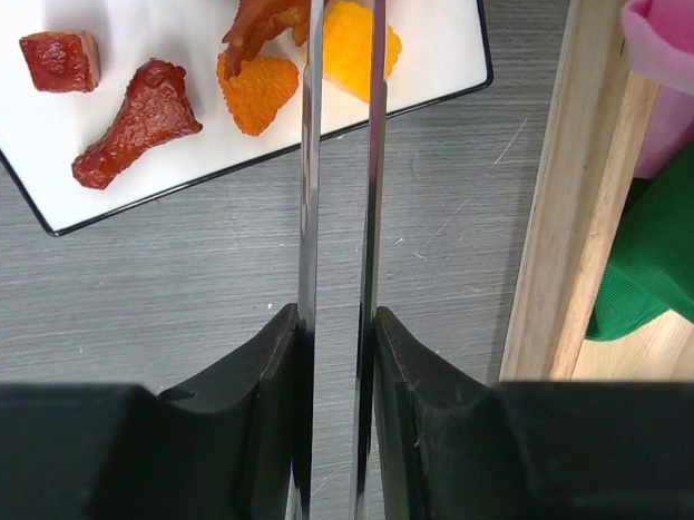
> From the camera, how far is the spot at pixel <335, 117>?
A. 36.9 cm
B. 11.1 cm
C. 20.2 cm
C. 20.2 cm
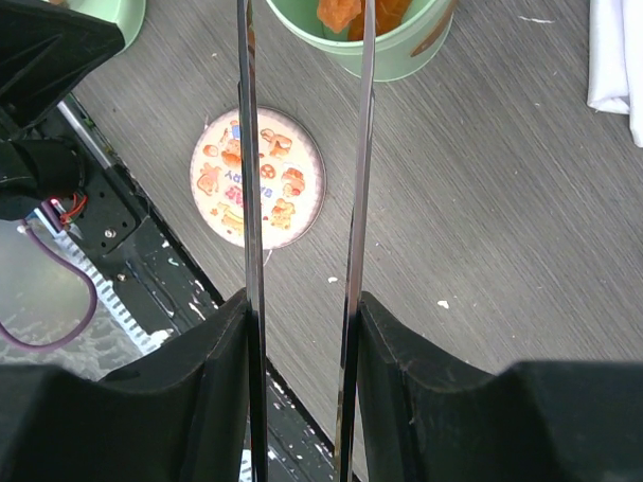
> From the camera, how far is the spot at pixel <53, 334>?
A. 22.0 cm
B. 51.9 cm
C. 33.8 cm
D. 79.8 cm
B. 51.9 cm
